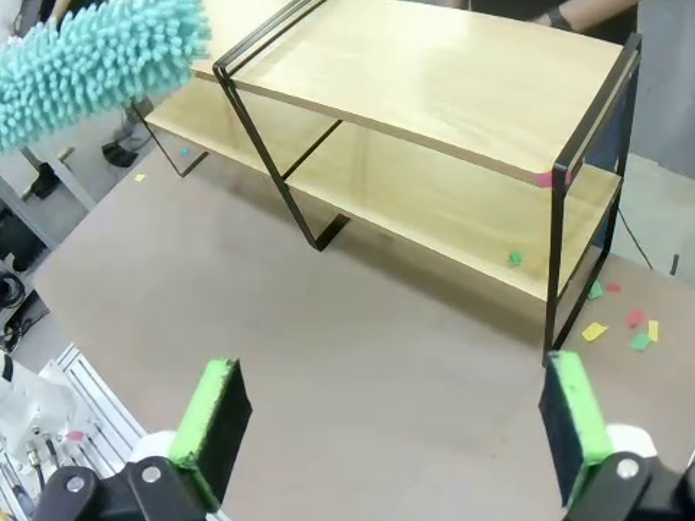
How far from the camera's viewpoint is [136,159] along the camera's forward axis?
264.1cm

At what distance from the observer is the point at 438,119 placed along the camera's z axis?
0.431 meters

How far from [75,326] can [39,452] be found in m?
0.271

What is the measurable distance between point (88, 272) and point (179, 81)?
26.27 inches

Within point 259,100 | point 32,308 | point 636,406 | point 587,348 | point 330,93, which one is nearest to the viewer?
point 330,93

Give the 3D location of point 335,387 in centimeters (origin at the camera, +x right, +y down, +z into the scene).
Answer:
(-1.6, 17.1, 69.0)

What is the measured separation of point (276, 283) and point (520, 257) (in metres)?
0.411

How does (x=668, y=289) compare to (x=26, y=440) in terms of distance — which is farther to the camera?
(x=26, y=440)

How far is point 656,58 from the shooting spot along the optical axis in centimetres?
207.5

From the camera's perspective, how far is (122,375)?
80.0 centimetres

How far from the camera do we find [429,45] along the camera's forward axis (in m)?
0.500

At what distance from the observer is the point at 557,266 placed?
17.07 inches

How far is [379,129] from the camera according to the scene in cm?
46.1

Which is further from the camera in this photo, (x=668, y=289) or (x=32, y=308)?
(x=32, y=308)

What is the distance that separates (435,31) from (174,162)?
0.725 m

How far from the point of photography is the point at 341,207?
653 millimetres

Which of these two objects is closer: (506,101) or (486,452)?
(506,101)

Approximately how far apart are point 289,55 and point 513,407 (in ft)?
1.627

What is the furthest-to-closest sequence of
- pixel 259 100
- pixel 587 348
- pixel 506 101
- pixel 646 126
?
pixel 646 126 → pixel 259 100 → pixel 587 348 → pixel 506 101

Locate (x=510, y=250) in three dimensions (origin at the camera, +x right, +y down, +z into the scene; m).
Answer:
(0.176, -0.010, 0.546)

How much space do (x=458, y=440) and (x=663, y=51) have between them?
94.74 inches

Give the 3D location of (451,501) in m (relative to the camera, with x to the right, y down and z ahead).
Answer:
(0.118, 0.284, 0.560)

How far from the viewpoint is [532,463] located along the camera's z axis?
555mm
